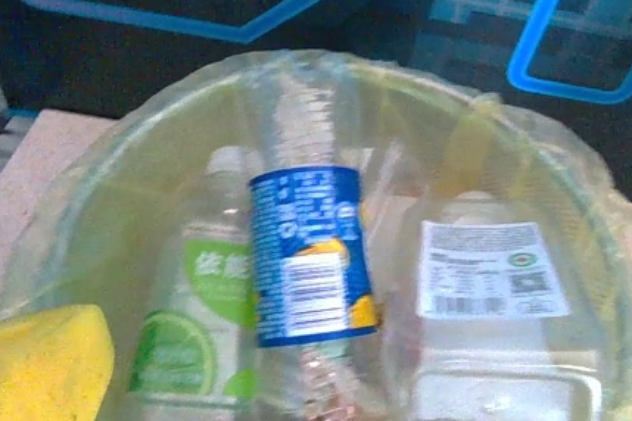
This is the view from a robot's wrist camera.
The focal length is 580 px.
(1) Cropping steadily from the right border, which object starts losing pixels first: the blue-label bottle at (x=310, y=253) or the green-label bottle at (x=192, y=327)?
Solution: The blue-label bottle
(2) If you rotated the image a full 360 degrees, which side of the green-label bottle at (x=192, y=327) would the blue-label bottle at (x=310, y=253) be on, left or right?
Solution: Right
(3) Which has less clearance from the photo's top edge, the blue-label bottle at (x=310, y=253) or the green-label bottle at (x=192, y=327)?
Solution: The blue-label bottle
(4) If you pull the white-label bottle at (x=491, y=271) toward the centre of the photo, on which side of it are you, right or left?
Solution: Left
